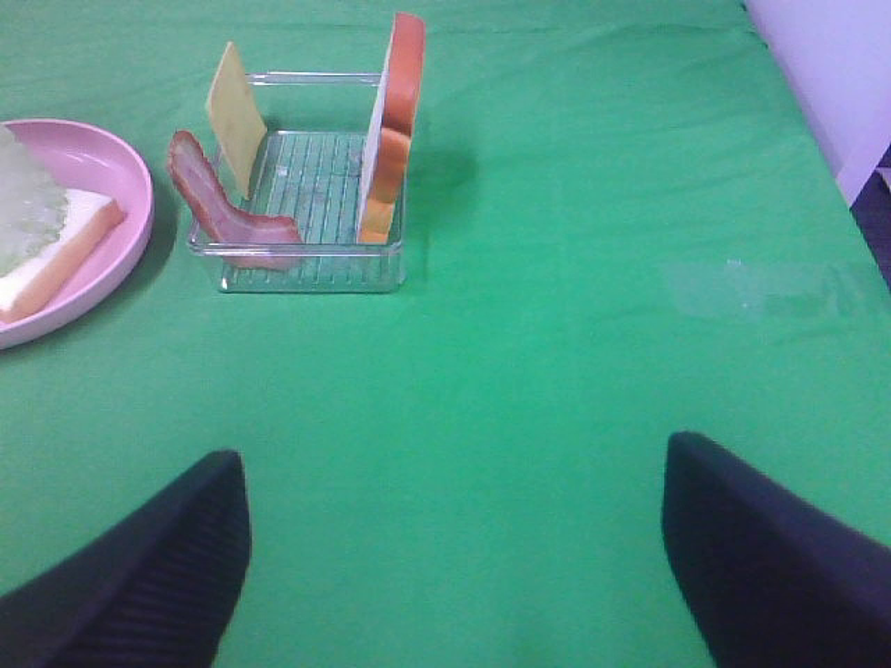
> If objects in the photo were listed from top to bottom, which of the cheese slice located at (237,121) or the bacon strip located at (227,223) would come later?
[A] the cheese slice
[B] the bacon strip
[B]
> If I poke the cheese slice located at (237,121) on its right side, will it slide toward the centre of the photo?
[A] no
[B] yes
[A]
